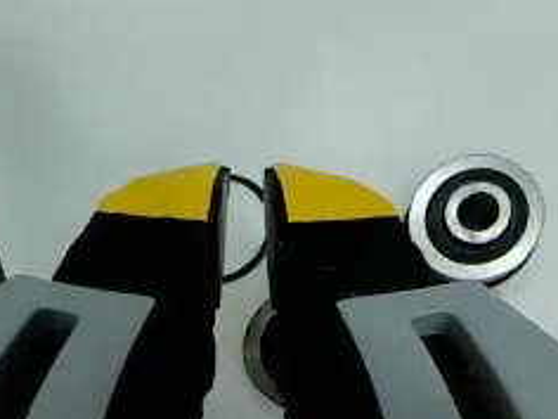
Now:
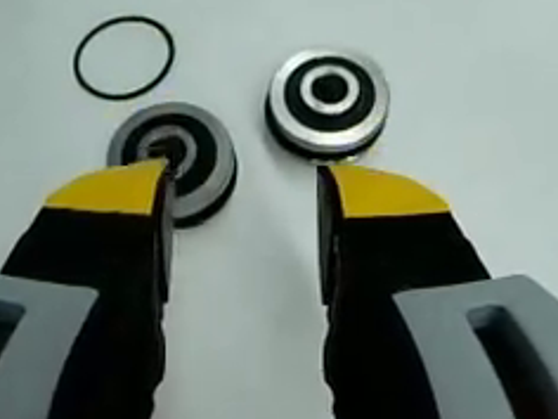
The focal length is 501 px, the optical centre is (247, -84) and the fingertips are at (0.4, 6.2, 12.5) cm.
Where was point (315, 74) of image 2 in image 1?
[461, 195]
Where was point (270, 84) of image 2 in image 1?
[408, 207]
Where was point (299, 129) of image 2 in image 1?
[443, 260]
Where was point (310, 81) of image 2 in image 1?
[456, 204]
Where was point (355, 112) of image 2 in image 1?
[507, 237]
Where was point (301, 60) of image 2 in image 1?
[441, 179]
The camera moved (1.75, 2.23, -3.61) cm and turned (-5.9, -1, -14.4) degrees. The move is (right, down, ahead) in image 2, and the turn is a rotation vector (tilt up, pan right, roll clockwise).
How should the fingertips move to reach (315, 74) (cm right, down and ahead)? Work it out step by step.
Same point in image 1: (461, 195)
Lens distortion: too large to triangulate
Depth by eye ~ 16.6 cm
Right of the camera ~ 2.4 cm
Down from the camera ~ 5.5 cm
From the fingertips = (right, down, depth) - fingertips = (2.4, 5.5, 16.6) - (0.4, 6.2, 12.5) = (2.0, -0.7, 4.1) cm
Between the fingers? no
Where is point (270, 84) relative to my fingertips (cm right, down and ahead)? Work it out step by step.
Same point in image 1: (408, 207)
Lens distortion: too large to triangulate
Depth by eye ~ 17.1 cm
Right of the camera ~ 0.8 cm
Down from the camera ~ 6.0 cm
From the fingertips = (right, down, depth) - fingertips = (0.8, 6.0, 17.1) - (0.4, 6.2, 12.5) = (0.4, -0.2, 4.6) cm
Between the fingers? no
